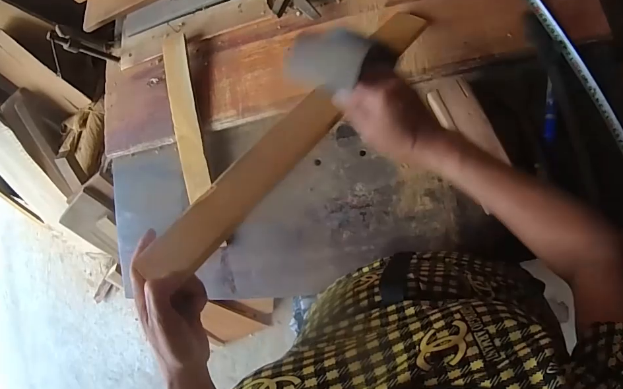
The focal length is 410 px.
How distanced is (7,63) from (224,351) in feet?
4.17

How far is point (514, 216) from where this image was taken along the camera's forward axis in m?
0.36

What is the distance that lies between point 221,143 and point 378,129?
337mm

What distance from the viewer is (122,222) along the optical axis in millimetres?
725

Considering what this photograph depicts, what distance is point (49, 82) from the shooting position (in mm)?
1031

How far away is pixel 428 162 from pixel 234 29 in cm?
41.6

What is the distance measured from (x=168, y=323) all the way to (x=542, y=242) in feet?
1.15

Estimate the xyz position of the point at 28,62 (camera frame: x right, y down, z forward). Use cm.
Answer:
(-85.6, -35.5, 95.4)

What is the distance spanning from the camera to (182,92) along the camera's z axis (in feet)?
2.08

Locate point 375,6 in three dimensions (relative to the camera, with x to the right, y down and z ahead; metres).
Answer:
(0.096, -0.281, 0.562)

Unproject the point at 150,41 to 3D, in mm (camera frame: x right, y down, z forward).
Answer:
(-307, -278, 683)

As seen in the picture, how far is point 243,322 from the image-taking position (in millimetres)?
1433

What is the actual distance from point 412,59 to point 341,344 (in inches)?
16.27

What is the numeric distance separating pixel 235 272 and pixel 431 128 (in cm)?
39.0

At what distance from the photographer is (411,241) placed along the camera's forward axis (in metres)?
0.55

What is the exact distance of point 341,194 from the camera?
23.10 inches

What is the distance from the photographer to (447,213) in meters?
0.54

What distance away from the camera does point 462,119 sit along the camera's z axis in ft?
1.61
